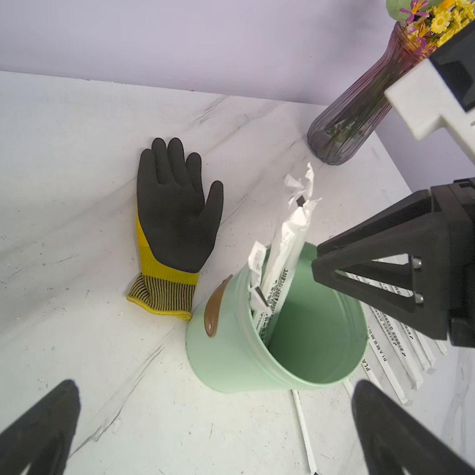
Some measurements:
From the camera's viewpoint, does the black-and-yellow rubber-coated work glove sit closer or farther than the pale mint-green storage container at (329, 353)?
Farther.

To reach the black-and-yellow rubber-coated work glove in this image, which way should the pale mint-green storage container at (329, 353) go vertically?
Up.

To end up at the pale mint-green storage container at (329, 353), should the black-and-yellow rubber-coated work glove be nudged left or right?
Right.

